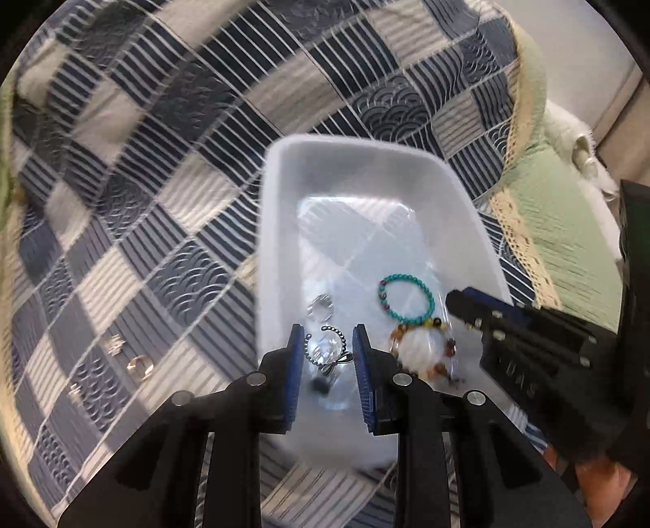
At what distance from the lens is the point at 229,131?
0.212 metres

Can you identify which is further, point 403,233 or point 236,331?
point 403,233

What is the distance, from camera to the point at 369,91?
0.683 ft

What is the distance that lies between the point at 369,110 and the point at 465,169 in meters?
0.167

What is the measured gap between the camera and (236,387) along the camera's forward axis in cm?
7.2

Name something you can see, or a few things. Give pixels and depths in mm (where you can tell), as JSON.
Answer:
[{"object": "turquoise bead bracelet", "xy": [406, 301]}, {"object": "brown bead bracelet", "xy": [423, 353]}, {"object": "beaded silver ring", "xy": [328, 353]}, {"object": "white tray", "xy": [366, 191], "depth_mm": 291}]

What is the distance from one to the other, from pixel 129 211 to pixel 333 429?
31.9 centimetres

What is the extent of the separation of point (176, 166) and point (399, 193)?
267 millimetres

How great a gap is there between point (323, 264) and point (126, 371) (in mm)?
222

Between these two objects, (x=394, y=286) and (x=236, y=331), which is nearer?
(x=236, y=331)

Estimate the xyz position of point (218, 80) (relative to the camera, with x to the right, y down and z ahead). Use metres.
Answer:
(-0.098, -0.176, 0.167)

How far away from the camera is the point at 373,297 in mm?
240

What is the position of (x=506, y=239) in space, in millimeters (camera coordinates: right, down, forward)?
(253, -44, 281)

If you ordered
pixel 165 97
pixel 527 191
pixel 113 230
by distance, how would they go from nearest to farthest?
1. pixel 165 97
2. pixel 113 230
3. pixel 527 191

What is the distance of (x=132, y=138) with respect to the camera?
17.6cm

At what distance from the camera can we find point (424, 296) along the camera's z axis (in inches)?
9.81

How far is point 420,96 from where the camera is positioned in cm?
21.3

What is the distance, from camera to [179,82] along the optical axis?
0.505 feet
